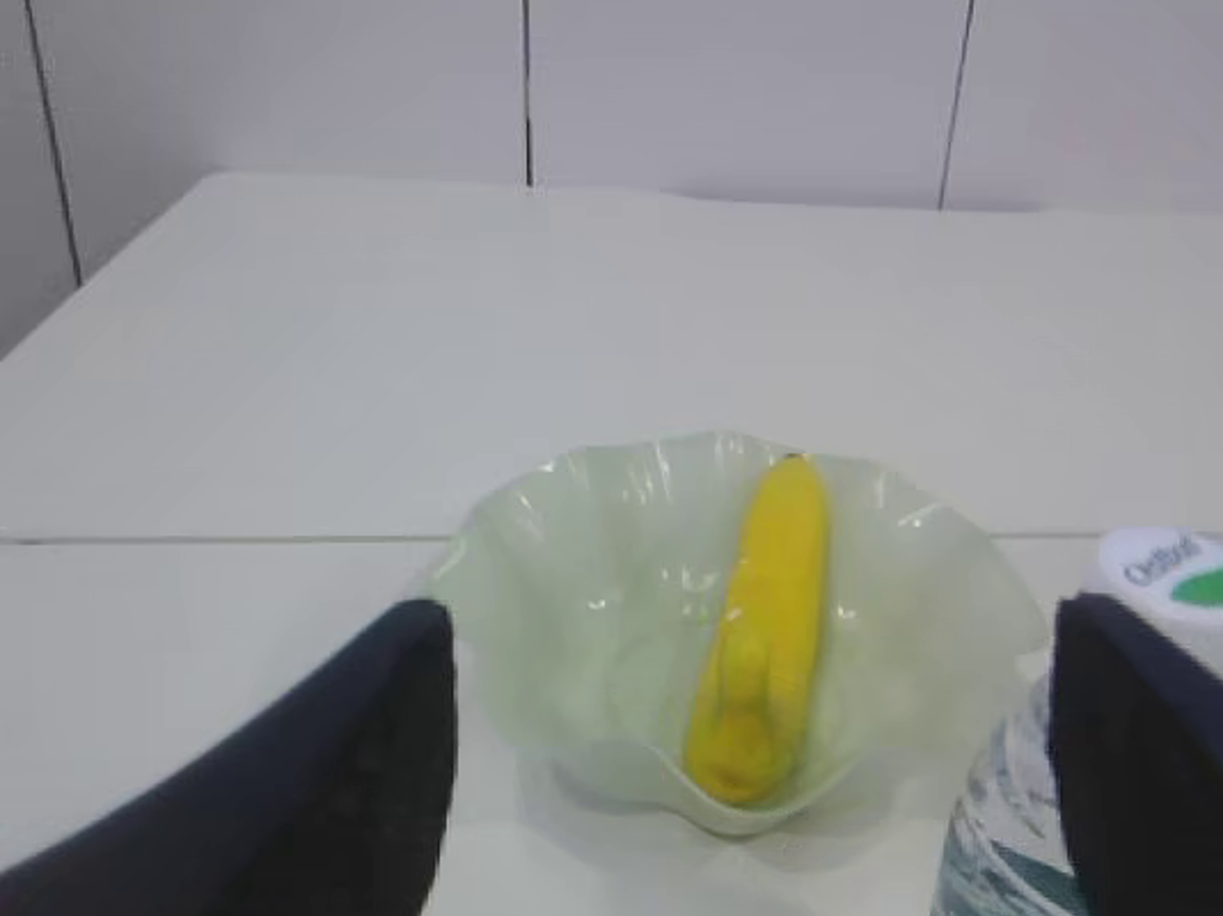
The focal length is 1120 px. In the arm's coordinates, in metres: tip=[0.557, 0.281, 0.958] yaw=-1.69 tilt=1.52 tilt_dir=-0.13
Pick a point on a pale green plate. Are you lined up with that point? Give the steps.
Pale green plate: pixel (582, 582)
Where the gripper would land if lowered straight down: below the picture
Error right in the picture ≈ -0.044 m
Error up in the picture ≈ 0.291 m
Picture right, in the arm's axes = (cos(yaw), sin(yaw)) = (cos(-1.69), sin(-1.69)) = (-0.119, -0.993)
Picture up, in the arm's axes = (-sin(yaw), cos(yaw)) = (0.993, -0.119)
Move = error right · picture right + error up · picture up = -0.044 · (-0.119, -0.993) + 0.291 · (0.993, -0.119) = (0.294, 0.009) m
Goal = tip + move = (0.557, 0.281) + (0.294, 0.009) = (0.851, 0.290) m
Distance to move = √(0.294² + 0.009²) = 0.294 m
Lined up (within 0.02 m)? 0.294 ≥ 0.02, so no
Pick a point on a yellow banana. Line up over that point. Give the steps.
Yellow banana: pixel (750, 708)
Where the gripper would land if lowered straight down: below the picture
Error right in the picture ≈ 0.016 m
Error up in the picture ≈ 0.158 m
Picture right, in the arm's axes = (cos(yaw), sin(yaw)) = (cos(-1.69), sin(-1.69)) = (-0.119, -0.993)
Picture up, in the arm's axes = (-sin(yaw), cos(yaw)) = (0.993, -0.119)
Move = error right · picture right + error up · picture up = 0.016 · (-0.119, -0.993) + 0.158 · (0.993, -0.119) = (0.155, -0.035) m
Goal = tip + move = (0.557, 0.281) + (0.155, -0.035) = (0.712, 0.246) m
Distance to move = √(0.155² + (-0.035)²) = 0.159 m
Lined up to begin with (within 0.02 m)? 0.159 ≥ 0.02, so no
